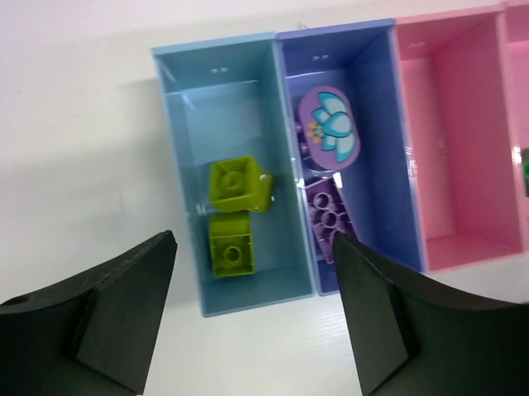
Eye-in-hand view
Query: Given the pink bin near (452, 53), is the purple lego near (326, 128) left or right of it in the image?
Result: Left
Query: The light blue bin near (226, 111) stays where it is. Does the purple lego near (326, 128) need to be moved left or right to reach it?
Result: Left
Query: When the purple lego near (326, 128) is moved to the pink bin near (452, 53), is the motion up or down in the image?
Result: Up
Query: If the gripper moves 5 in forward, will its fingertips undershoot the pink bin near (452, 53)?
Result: Yes
